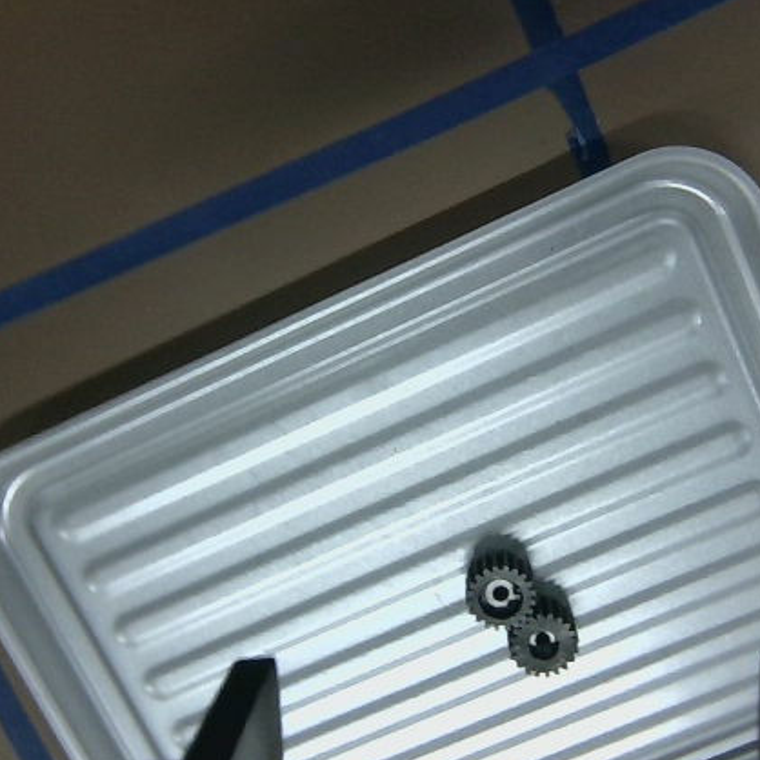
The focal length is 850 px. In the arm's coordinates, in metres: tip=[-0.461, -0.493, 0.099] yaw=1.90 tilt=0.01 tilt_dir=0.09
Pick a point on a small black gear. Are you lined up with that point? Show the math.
Small black gear: at (499, 588)
Spot straight below the gripper: (493, 520)
Offset right in the image ≈ 0.001 m
Offset up in the image ≈ -0.021 m
Image right, in the arm's axes = (cos(yaw), sin(yaw)) = (cos(1.90), sin(1.90)) = (-0.323, 0.946)
Image up, in the arm's axes = (-sin(yaw), cos(yaw)) = (-0.946, -0.323)
Move = offset right × image right + offset up × image up = 0.001 × (-0.323, 0.946) + (-0.021) × (-0.946, -0.323) = (0.020, 0.008) m
Target = tip + move = (-0.461, -0.493) + (0.020, 0.008) = (-0.441, -0.485) m
Length of the move = √(0.020² + 0.008²) = 0.022 m
Lined up (within 0.02 m)? 0.022 ≥ 0.02, so no
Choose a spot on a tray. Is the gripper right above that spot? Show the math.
Tray: at (597, 382)
Spot straight below the gripper: (493, 520)
Offset right in the image ≈ 0.031 m
Offset up in the image ≈ 0.042 m
Image right, in the arm's axes = (cos(yaw), sin(yaw)) = (cos(1.90), sin(1.90)) = (-0.323, 0.946)
Image up, in the arm's axes = (-sin(yaw), cos(yaw)) = (-0.946, -0.323)
Move = offset right × image right + offset up × image up = 0.031 × (-0.323, 0.946) + 0.042 × (-0.946, -0.323) = (-0.050, 0.016) m
Target = tip + move = (-0.461, -0.493) + (-0.050, 0.016) = (-0.511, -0.477) m
Length of the move = √((-0.050)² + 0.016²) = 0.052 m
Lined up (within 0.02 m)? 0.052 ≥ 0.02, so no
